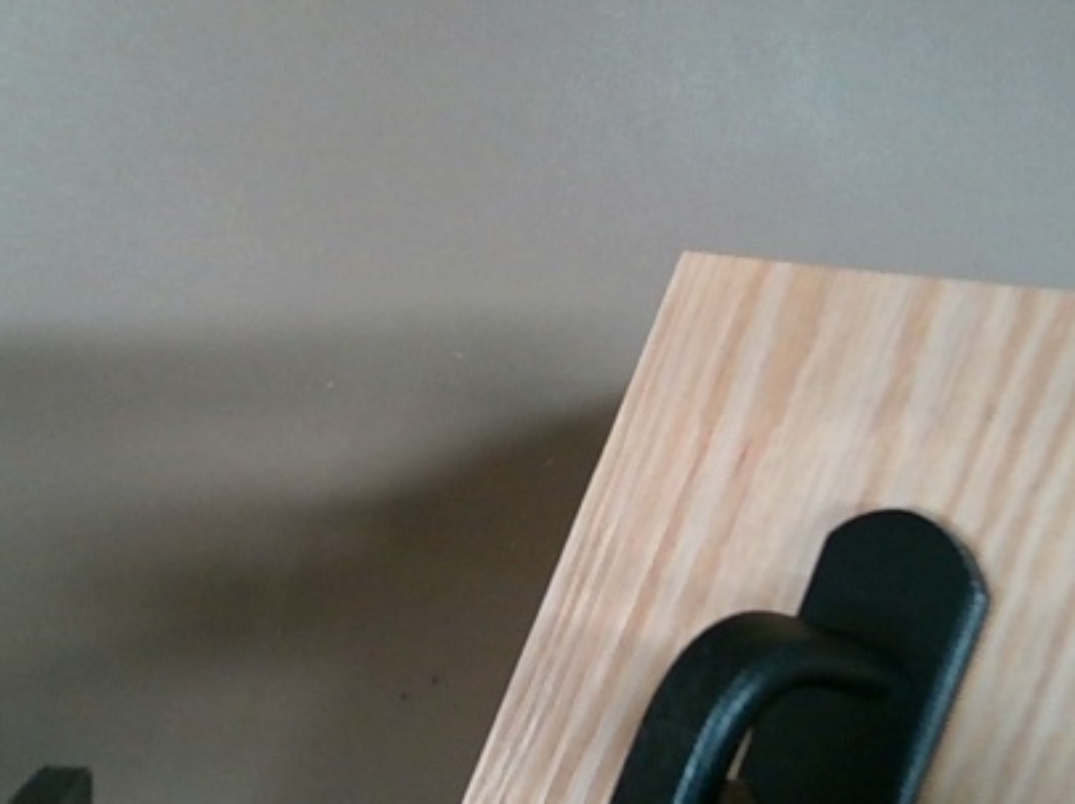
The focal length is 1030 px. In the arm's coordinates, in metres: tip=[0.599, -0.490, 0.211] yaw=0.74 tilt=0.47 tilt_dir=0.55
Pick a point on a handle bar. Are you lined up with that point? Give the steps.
Handle bar: at (680, 802)
Going straight down, the gripper lands at: (140, 426)
Offset right in the image ≈ 0.026 m
Offset up in the image ≈ 0.005 m, ignoring height (the point only appears below the landing spot because of the viewpoint)
Image right, in the arm's axes = (cos(yaw), sin(yaw)) = (cos(0.74), sin(0.74)) = (0.738, 0.674)
Image up, in the arm's axes = (-sin(yaw), cos(yaw)) = (-0.674, 0.738)
Move = offset right · image right + offset up · image up = 0.026 · (0.738, 0.674) + 0.005 · (-0.674, 0.738) = (0.016, 0.021) m
New position = tip + move = (0.599, -0.490) + (0.016, 0.021) = (0.615, -0.469) m
Length of the move = √(0.016² + 0.021²) = 0.026 m
Lined up (within 0.02 m)? 0.026 ≥ 0.02, so no
